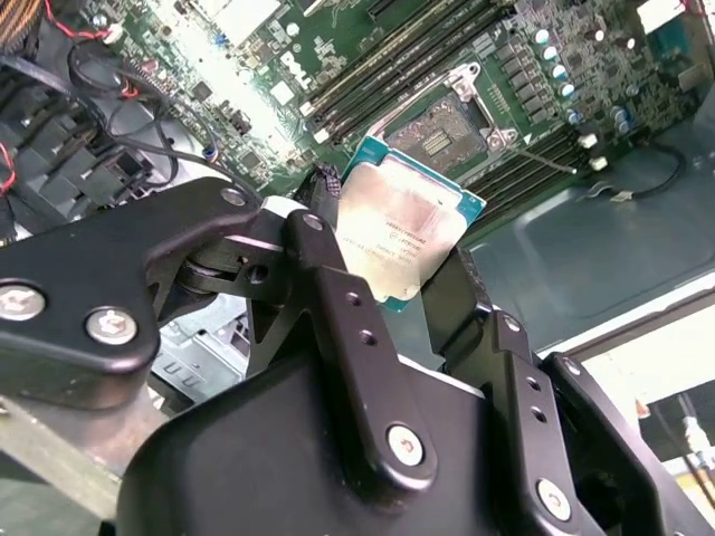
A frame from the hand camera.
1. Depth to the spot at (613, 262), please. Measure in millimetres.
265
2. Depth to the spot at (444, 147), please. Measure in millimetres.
329
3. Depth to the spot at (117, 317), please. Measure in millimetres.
67
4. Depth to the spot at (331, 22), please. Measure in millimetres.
289
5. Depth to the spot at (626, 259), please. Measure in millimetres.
259
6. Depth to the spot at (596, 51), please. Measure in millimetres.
292
